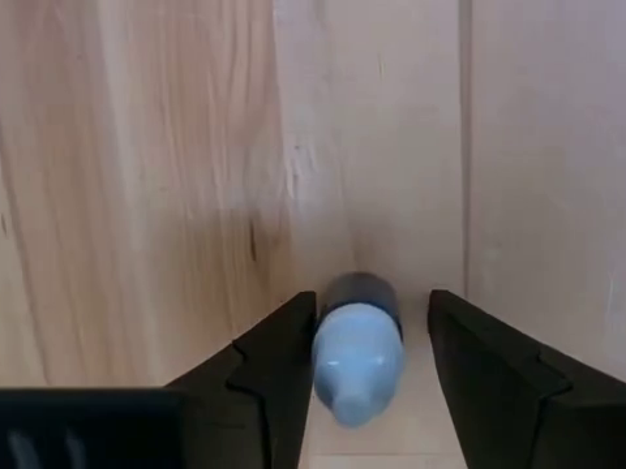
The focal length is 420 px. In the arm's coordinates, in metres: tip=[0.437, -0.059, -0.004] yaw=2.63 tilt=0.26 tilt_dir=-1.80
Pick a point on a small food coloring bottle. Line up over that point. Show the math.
Small food coloring bottle: at (356, 358)
Spot straight below the gripper: (377, 312)
Gap right in the image ≈ -0.004 m
Gap up in the image ≈ -0.002 m
Image right, in the arm's axes = (cos(yaw), sin(yaw)) = (cos(2.63), sin(2.63)) = (-0.872, 0.490)
Image up, in the arm's axes = (-sin(yaw), cos(yaw)) = (-0.490, -0.872)
Move = gap right × image right + gap up × image up = -0.004 × (-0.872, 0.490) + (-0.002) × (-0.490, -0.872) = (0.004, 0.000) m
Goal = tip + move = (0.437, -0.059) + (0.004, 0.000) = (0.441, -0.059) m
Length of the move = √(0.004² + 0.000²) = 0.004 m
Lined up before moving (within 0.02 m)? 0.004 < 0.02, so yes
